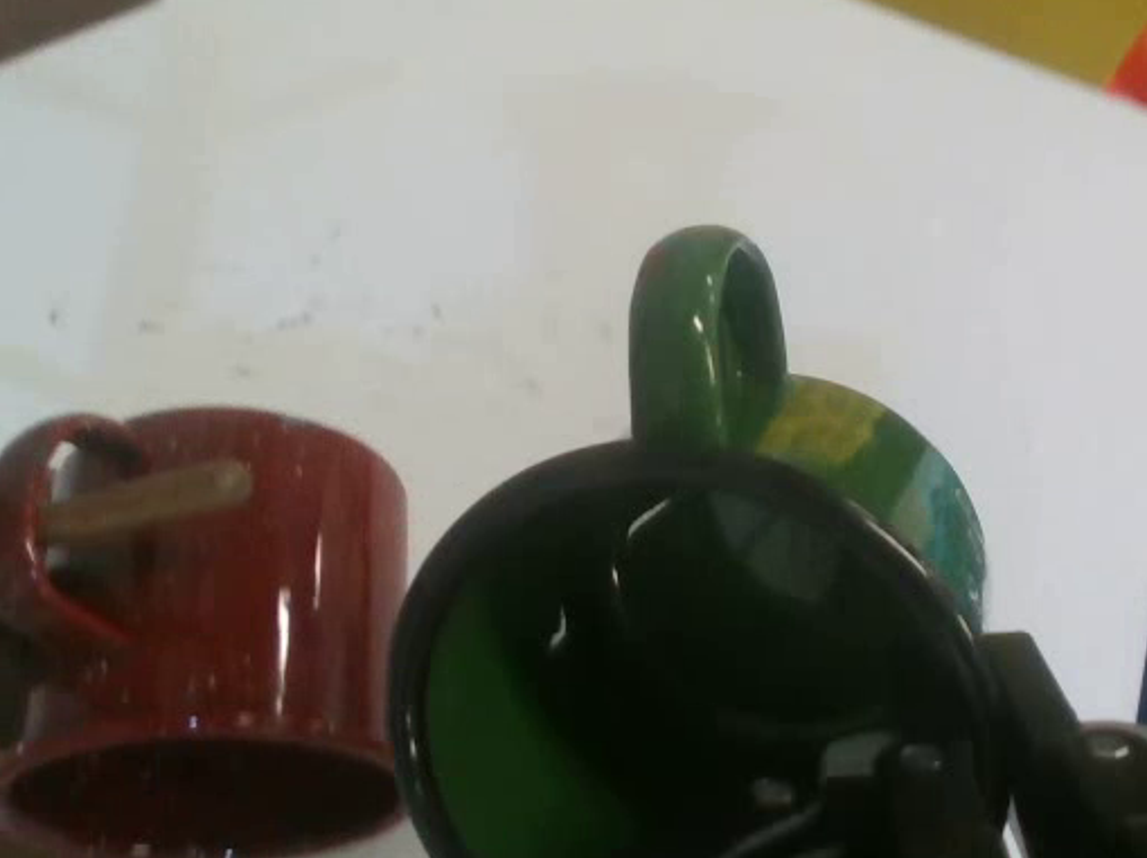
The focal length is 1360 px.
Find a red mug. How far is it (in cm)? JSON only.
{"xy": [206, 708], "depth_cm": 29.0}
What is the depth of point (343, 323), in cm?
50.3
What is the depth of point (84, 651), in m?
0.29
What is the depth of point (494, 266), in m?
0.53
